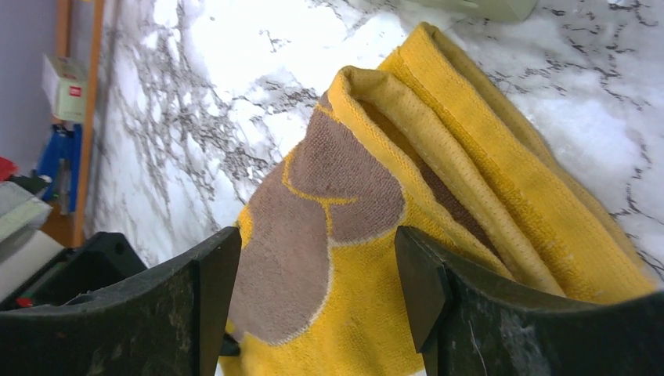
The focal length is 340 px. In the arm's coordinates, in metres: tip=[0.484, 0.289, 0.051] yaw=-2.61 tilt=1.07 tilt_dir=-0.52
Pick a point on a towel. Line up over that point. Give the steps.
Towel: at (420, 154)
Where the gripper would land: (343, 228)
Error right in the image ≈ 0.042 m
Error up in the image ≈ 0.032 m
Image right, in the arm's axes = (cos(yaw), sin(yaw)) = (cos(-2.61), sin(-2.61)) = (-0.862, -0.507)
Image up, in the arm's axes = (-sin(yaw), cos(yaw)) = (0.507, -0.862)
Move = error right × image right + error up × image up = 0.042 × (-0.862, -0.507) + 0.032 × (0.507, -0.862) = (-0.020, -0.049) m
Goal = tip + move = (0.484, 0.289) + (-0.020, -0.049) = (0.464, 0.240) m
Distance to move = √((-0.020)² + (-0.049)²) = 0.053 m
Lined up before moving (within 0.02 m)? 0.053 ≥ 0.02, so no
